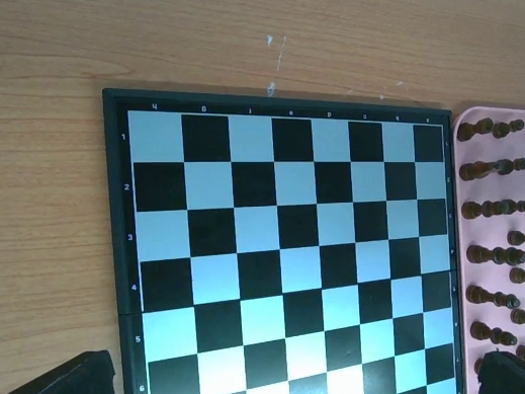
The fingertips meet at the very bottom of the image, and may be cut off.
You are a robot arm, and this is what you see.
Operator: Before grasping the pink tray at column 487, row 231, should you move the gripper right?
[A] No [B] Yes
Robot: [B] Yes
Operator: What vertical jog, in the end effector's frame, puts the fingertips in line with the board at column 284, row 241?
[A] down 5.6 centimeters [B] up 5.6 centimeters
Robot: [A] down 5.6 centimeters
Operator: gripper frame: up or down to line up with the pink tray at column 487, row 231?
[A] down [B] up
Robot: [A] down
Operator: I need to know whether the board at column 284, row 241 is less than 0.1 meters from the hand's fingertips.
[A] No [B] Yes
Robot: [A] No
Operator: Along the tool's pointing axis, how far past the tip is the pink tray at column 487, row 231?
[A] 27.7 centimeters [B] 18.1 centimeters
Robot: [A] 27.7 centimeters
